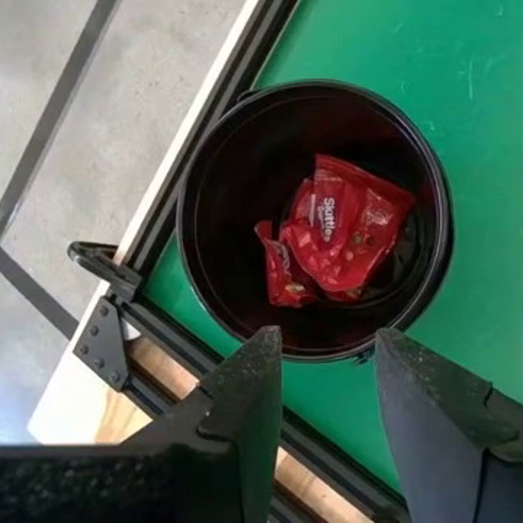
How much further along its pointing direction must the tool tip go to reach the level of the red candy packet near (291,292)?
183 mm
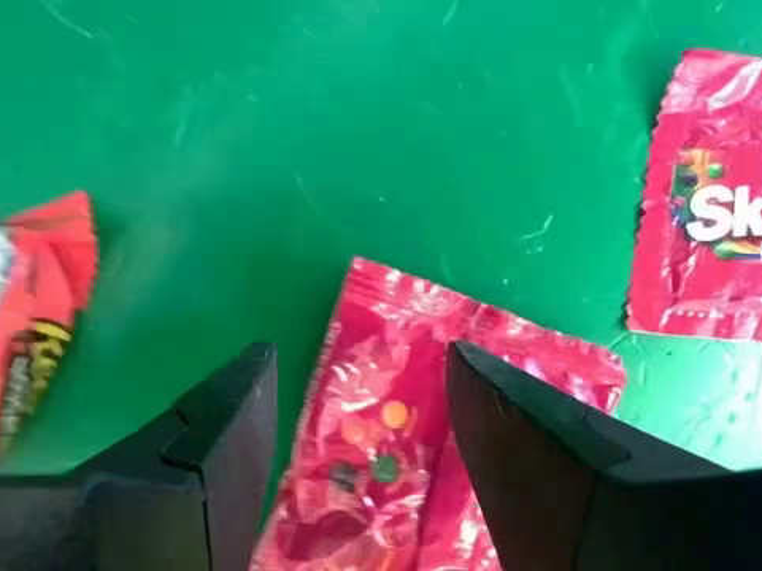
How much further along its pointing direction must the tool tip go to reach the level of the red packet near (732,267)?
34 mm
